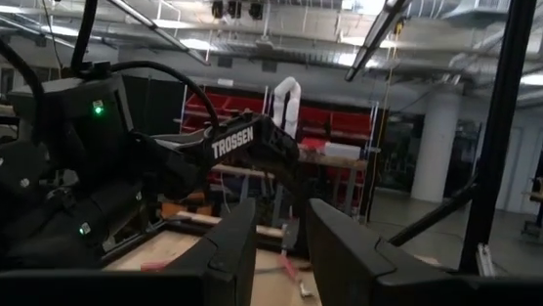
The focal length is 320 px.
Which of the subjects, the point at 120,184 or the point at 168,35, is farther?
the point at 168,35

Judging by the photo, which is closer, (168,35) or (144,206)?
(144,206)

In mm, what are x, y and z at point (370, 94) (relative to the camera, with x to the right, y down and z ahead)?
(1604, -949, 5211)

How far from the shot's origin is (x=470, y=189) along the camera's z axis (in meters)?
0.70

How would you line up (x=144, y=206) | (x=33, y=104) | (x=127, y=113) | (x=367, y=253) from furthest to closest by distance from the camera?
1. (x=144, y=206)
2. (x=127, y=113)
3. (x=33, y=104)
4. (x=367, y=253)

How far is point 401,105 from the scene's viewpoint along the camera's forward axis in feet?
16.95

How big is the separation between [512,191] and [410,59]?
2574mm

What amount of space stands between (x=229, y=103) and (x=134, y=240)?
11.521 feet

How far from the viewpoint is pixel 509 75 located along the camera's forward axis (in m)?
0.68

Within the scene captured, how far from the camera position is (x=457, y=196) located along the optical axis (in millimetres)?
712

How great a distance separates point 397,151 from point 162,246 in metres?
4.98

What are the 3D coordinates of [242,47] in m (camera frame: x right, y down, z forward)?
(-0.464, -1.681, 5.070)

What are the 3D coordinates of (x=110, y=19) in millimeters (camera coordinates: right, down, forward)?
(-2511, -2089, 4863)

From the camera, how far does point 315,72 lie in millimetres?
5245

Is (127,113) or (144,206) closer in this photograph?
(127,113)

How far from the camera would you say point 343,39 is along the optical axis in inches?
175.08

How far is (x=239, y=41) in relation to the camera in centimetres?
498.2

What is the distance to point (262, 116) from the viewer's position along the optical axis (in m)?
0.47

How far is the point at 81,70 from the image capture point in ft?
0.79

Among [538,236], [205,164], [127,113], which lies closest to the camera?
[127,113]

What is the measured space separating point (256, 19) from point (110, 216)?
4656 mm

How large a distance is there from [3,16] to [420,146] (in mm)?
6724

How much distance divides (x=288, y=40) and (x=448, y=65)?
2.45 metres
